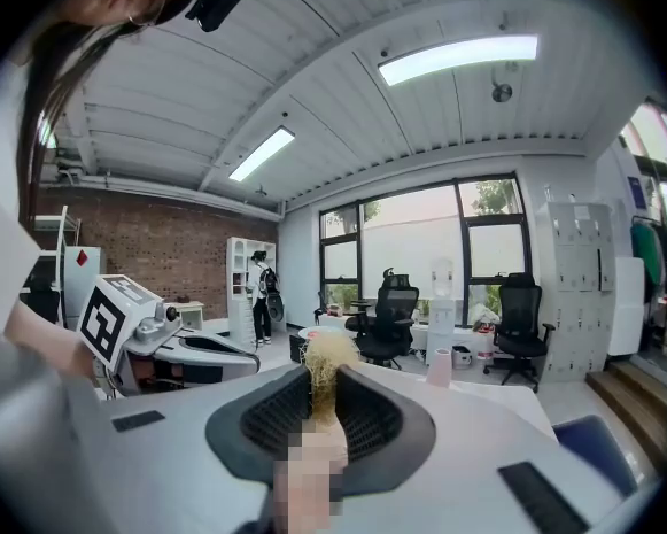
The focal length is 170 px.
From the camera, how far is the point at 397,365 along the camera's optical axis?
64.58 inches

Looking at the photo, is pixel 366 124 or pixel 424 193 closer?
pixel 366 124

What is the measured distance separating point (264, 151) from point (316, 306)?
8.820 feet

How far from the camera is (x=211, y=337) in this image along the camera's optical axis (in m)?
0.180

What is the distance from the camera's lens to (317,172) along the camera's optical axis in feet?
8.972

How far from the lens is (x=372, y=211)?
3.010m

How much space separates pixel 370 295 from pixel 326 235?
1.506m

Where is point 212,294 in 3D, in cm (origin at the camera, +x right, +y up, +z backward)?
(-217.2, -47.1, -270.5)

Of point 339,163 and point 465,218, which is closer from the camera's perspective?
point 465,218

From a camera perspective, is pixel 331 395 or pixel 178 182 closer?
pixel 331 395

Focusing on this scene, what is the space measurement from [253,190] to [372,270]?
2624mm

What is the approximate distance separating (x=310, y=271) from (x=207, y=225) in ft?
6.962

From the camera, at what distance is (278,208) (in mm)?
3703

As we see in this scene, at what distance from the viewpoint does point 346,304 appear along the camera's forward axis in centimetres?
327.8

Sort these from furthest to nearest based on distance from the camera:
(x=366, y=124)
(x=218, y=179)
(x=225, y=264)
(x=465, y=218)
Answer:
(x=225, y=264) > (x=218, y=179) > (x=465, y=218) > (x=366, y=124)

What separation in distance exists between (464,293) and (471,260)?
0.470 metres

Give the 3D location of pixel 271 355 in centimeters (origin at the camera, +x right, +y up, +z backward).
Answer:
(-89.3, -127.3, -222.8)

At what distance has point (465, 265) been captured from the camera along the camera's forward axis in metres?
2.105

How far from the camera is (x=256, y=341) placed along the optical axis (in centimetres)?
265.3

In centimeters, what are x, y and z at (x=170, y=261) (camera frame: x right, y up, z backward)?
(-261.3, 14.1, -215.2)

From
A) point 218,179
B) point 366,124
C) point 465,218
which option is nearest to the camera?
point 366,124

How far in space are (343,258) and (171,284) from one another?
305.8 centimetres

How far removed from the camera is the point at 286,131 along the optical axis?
1.409 metres
